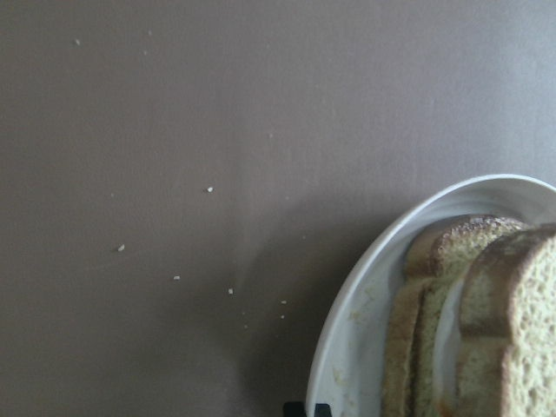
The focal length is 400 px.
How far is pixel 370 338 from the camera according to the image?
7.02 inches

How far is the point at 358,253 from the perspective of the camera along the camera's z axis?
0.623 ft

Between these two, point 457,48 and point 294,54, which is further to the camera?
point 457,48

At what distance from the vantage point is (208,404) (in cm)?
17.0

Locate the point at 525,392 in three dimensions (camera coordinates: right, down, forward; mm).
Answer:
(87, 64, 141)

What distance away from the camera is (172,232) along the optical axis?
16.4cm

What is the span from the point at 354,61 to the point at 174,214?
107 millimetres

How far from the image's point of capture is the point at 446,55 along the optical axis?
202mm

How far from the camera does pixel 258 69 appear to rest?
173mm

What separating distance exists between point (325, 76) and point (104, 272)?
0.410ft

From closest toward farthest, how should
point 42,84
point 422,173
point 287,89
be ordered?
point 42,84 < point 287,89 < point 422,173

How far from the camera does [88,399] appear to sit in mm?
157

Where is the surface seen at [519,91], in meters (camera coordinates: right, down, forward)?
(0.130, -0.064, 0.217)

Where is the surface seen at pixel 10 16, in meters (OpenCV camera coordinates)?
(-0.096, -0.070, 0.144)

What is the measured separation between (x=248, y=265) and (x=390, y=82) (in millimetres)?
109

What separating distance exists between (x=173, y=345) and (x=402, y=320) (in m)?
0.10

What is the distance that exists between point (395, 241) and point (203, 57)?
115 mm

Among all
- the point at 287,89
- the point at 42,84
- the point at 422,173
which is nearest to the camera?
the point at 42,84

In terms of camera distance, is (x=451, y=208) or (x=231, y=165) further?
(x=451, y=208)

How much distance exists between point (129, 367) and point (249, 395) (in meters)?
0.05

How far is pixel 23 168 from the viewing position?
147mm

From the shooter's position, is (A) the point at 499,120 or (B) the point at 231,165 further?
(A) the point at 499,120

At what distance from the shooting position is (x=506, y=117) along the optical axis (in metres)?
0.21
